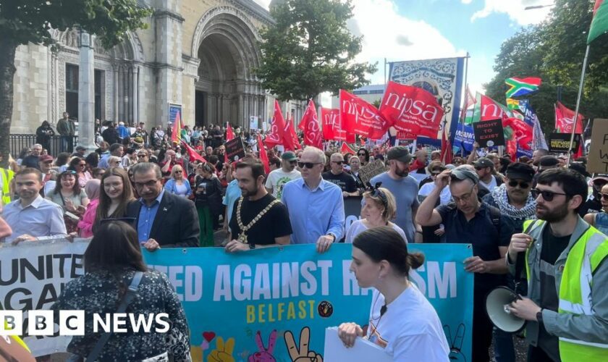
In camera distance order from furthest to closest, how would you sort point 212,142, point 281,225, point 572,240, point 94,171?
point 212,142, point 94,171, point 281,225, point 572,240

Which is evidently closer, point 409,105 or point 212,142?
point 409,105

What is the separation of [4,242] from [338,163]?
4.49 metres

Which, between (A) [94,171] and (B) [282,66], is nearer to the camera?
(A) [94,171]

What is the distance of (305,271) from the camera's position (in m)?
3.94

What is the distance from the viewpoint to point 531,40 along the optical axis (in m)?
49.8

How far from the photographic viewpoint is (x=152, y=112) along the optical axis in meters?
24.4

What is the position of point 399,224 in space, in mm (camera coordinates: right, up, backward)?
(1090, -502, -5414)

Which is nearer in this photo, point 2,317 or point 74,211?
point 2,317

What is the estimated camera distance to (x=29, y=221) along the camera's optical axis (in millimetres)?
4430

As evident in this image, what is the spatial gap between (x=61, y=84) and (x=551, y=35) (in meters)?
22.3

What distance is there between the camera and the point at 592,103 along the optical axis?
41.1 meters

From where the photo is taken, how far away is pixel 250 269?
3920mm

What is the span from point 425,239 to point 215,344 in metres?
2.58

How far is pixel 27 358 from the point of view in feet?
5.32

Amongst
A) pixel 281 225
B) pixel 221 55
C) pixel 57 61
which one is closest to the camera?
pixel 281 225

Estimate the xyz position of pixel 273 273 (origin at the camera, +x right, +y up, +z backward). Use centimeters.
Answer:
(-26, -77, -393)

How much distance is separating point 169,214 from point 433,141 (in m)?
9.39

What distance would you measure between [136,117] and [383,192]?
21538 millimetres

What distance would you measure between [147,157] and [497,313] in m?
10.3

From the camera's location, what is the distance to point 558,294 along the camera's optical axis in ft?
8.66

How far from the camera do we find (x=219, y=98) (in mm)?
33656

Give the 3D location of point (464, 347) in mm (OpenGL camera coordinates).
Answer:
(1272, -1323, -3748)
